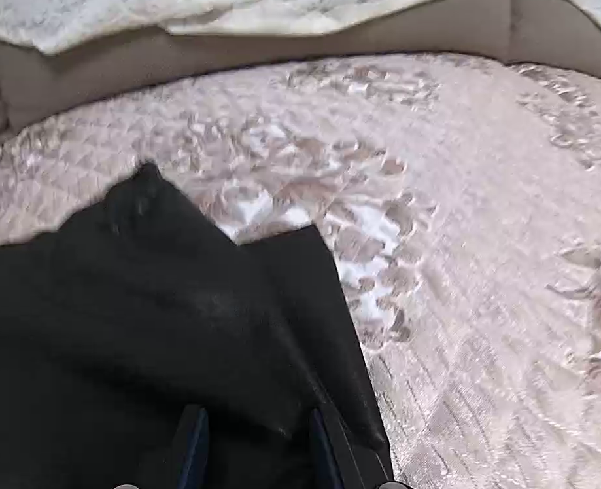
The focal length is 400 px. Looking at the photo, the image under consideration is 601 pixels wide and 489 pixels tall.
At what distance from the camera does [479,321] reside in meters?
0.169

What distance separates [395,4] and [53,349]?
0.455 meters

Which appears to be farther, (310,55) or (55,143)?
(310,55)

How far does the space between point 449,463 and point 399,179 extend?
0.542 feet

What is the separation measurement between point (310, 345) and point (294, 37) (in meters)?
0.357

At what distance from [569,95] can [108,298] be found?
508 mm

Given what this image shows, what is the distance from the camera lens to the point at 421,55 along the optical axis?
43.3 centimetres

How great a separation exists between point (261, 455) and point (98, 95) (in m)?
0.401

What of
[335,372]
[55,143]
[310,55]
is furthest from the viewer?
[310,55]

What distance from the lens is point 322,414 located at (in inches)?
4.09

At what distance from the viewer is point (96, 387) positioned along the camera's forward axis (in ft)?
0.389

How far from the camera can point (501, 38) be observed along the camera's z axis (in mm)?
477

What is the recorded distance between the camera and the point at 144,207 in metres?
0.173

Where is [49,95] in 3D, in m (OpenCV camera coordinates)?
(-0.258, -0.173, 0.352)

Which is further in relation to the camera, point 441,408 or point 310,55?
point 310,55

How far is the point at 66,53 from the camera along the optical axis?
0.325 m

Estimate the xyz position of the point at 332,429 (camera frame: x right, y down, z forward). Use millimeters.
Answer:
(9, 47, 96)

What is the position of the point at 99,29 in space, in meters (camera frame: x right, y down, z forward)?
(-0.180, -0.215, 0.313)

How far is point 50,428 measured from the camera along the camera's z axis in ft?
0.354

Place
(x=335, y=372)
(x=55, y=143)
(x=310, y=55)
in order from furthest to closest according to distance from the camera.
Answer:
(x=310, y=55), (x=55, y=143), (x=335, y=372)

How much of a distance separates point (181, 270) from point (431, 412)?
10.8 centimetres

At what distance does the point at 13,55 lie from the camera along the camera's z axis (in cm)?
30.7

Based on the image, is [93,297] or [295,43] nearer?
[93,297]
